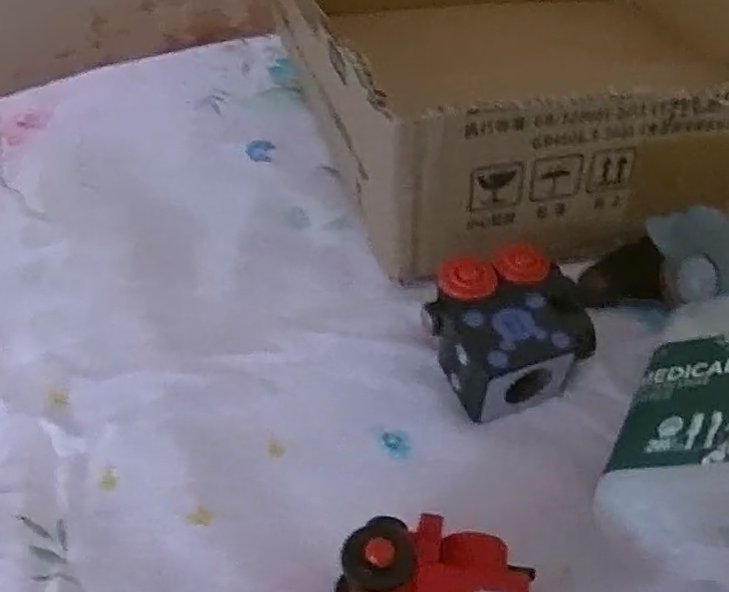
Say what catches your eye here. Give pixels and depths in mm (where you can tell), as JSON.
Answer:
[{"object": "clear medical bottle", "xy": [727, 425]}, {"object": "open cardboard box", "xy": [617, 124], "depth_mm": 250}]

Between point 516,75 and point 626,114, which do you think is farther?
point 516,75

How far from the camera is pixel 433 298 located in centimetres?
27.5

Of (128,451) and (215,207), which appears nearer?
(128,451)

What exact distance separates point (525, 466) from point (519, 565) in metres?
0.04

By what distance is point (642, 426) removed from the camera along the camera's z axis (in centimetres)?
19.5

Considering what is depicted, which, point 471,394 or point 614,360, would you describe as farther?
point 614,360

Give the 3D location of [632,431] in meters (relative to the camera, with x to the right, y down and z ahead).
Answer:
(0.075, 0.035, 0.197)

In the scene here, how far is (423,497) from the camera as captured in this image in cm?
21.7

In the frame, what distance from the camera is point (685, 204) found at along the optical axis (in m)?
0.29

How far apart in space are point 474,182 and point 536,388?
7.2cm

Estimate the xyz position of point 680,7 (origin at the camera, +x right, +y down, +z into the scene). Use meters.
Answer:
(0.197, -0.192, 0.422)

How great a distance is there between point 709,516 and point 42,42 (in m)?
0.50

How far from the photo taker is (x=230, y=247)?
297 mm

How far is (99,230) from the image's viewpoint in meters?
0.31

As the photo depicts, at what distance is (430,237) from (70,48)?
33.4 cm

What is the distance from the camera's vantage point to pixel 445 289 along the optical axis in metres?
0.24

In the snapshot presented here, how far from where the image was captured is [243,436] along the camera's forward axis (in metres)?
0.23
